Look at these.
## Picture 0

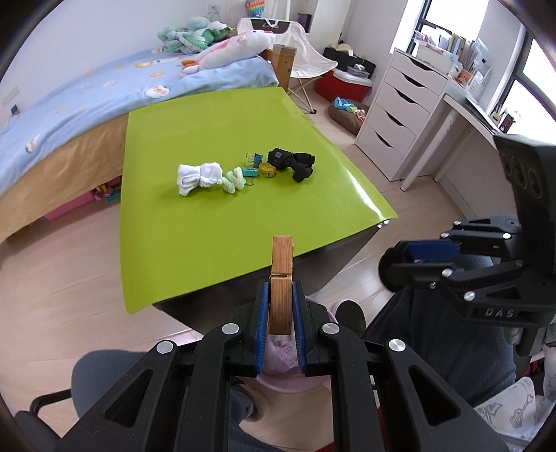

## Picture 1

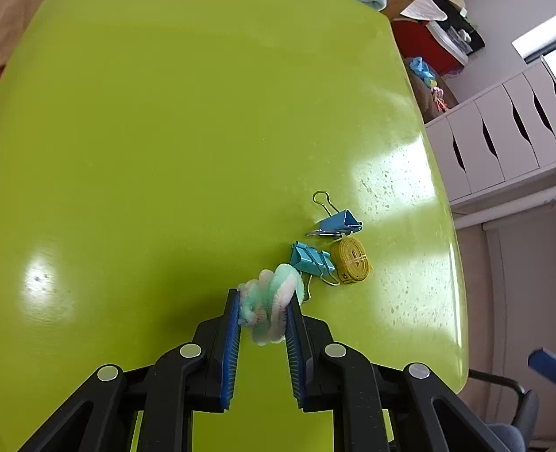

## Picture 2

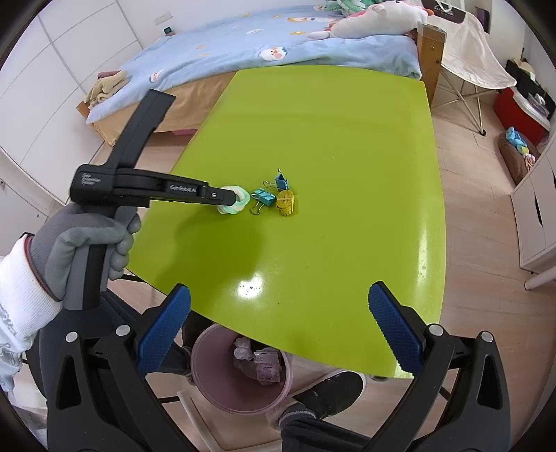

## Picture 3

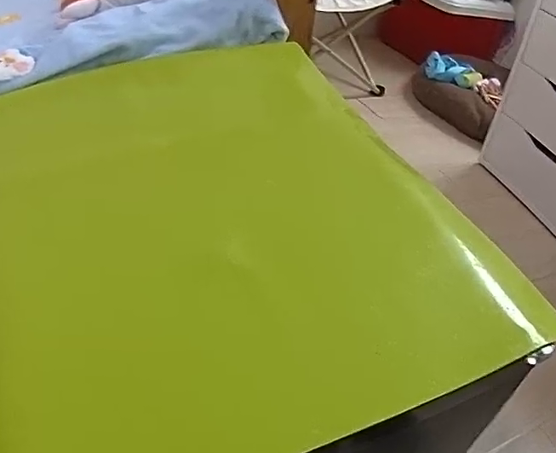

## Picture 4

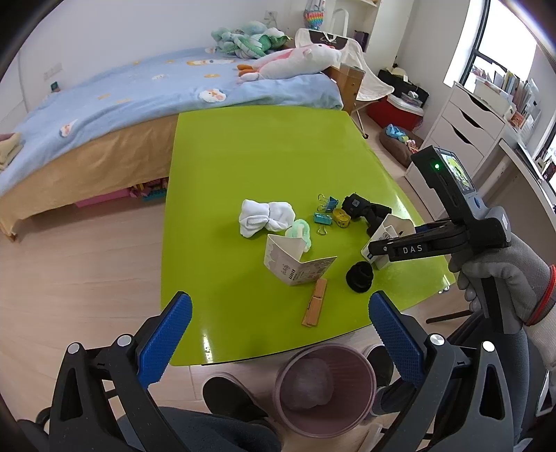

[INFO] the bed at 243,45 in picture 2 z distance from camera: 54 centimetres
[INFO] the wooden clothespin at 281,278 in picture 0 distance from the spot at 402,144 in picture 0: 111 centimetres
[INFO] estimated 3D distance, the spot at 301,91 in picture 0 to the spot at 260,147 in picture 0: 145 centimetres
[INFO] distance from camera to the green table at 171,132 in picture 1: 14 centimetres
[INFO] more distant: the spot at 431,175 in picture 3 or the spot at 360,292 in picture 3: the spot at 431,175 in picture 3
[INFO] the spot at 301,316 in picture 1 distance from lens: 10 centimetres
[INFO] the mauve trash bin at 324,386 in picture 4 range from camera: 47 centimetres
